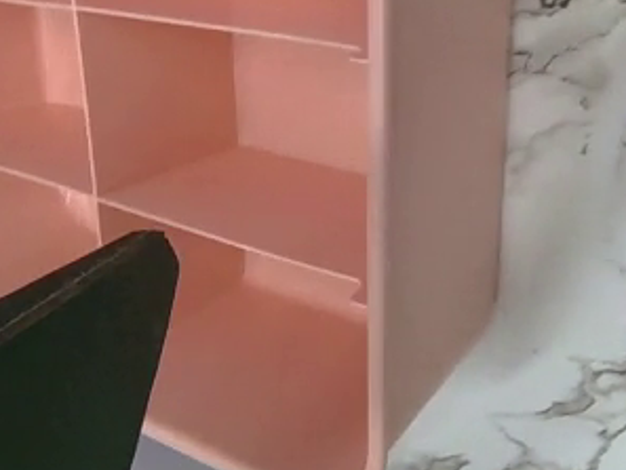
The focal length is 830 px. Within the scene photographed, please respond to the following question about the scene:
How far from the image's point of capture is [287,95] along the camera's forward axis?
290 mm

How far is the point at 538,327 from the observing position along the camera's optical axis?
0.869 feet

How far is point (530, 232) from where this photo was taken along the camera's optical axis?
254 millimetres

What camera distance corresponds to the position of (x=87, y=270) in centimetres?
13.0

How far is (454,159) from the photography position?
210 mm

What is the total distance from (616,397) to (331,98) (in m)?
0.14

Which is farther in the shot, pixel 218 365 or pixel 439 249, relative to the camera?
pixel 218 365

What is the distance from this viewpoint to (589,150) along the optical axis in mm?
233

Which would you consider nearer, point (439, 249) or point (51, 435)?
point (51, 435)

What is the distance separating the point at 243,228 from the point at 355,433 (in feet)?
0.22

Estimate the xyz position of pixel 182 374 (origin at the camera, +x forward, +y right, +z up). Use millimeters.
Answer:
(277, -41, -44)

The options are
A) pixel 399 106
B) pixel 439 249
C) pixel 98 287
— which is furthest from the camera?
pixel 439 249

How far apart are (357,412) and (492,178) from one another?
0.268ft

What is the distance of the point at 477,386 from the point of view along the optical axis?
0.29 meters

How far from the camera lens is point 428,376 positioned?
0.734ft

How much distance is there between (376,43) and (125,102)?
0.401ft

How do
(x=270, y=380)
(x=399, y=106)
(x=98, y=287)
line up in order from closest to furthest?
(x=98, y=287) < (x=399, y=106) < (x=270, y=380)

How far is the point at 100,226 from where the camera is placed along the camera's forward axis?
269 millimetres

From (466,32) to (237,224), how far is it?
8.9 cm

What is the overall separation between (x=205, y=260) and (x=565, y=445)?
14.1 centimetres

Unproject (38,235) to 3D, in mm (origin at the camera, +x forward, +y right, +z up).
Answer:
(367, -114, 1)

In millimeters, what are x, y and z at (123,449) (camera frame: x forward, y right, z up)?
(138, -29, -34)

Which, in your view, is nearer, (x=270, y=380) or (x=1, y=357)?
(x=1, y=357)
